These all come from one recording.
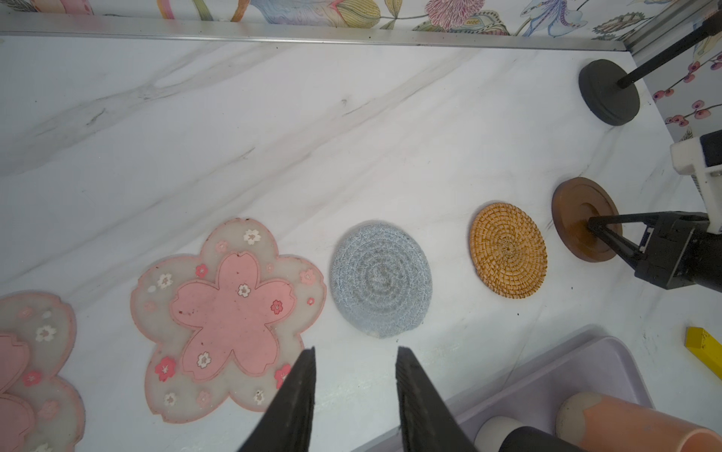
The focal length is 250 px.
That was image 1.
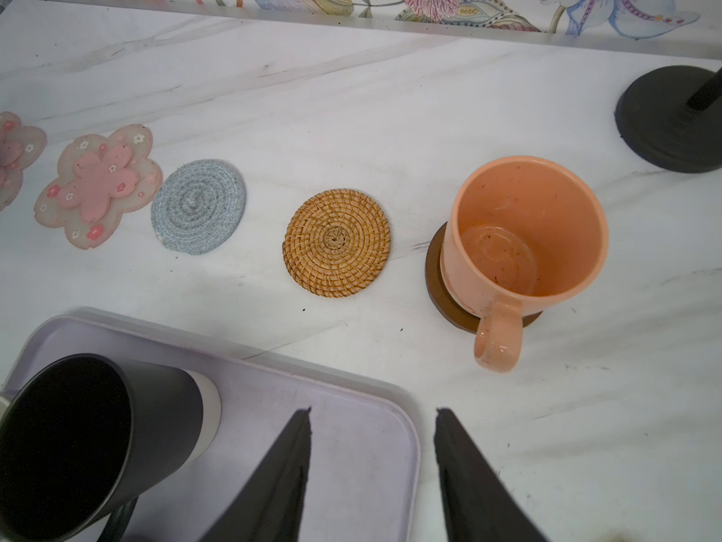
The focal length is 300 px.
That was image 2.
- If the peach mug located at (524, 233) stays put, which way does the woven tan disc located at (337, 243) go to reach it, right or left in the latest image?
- right
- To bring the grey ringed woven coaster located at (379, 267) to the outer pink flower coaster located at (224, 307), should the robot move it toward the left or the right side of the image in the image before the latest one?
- left
